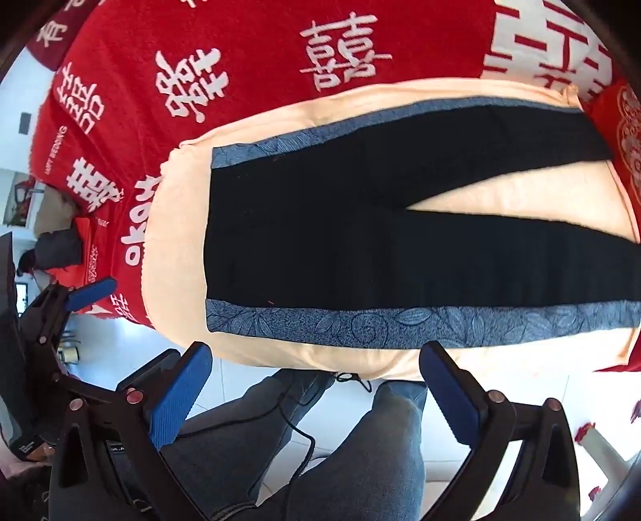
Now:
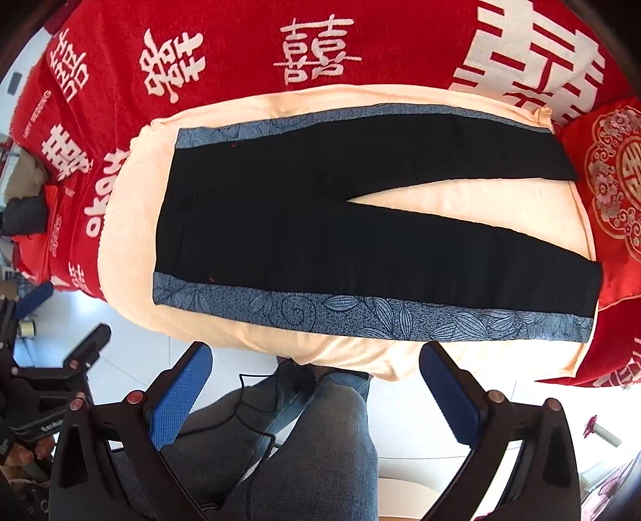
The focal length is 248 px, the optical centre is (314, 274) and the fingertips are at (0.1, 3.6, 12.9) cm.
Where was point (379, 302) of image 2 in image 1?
[452, 311]
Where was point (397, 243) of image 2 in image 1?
[464, 248]
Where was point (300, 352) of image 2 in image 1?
[370, 369]
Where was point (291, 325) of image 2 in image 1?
[362, 343]
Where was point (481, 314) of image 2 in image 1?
[547, 312]
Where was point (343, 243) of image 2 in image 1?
[410, 252]
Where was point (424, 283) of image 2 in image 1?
[493, 287]
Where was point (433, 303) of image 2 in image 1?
[503, 306]
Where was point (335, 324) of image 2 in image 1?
[408, 338]
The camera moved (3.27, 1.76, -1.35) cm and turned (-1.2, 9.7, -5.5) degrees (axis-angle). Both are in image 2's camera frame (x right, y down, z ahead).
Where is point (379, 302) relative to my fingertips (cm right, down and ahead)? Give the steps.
In image 1: (452, 311)
Lens distortion: too large to triangulate
Depth by eye ≈ 30.2 cm
Right of the camera ≈ 8.2 cm
Down from the camera ≈ 3.5 cm
Offset = (right, down, depth) - fingertips = (8.2, 3.5, 30.2) - (0.1, 3.6, 12.9) = (8.1, -0.1, 17.3) cm
If I closed now, would that point be between the fingertips? no
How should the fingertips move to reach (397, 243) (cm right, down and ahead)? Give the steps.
In image 1: (464, 248)
Lens distortion: too large to triangulate
Depth by eye ≈ 30.1 cm
Right of the camera ≈ 10.6 cm
Down from the camera ≈ -3.9 cm
Offset = (right, down, depth) - fingertips = (10.6, -3.9, 30.1) - (0.1, 3.6, 12.9) = (10.5, -7.5, 17.2) cm
If I closed now, would that point be between the fingertips? no
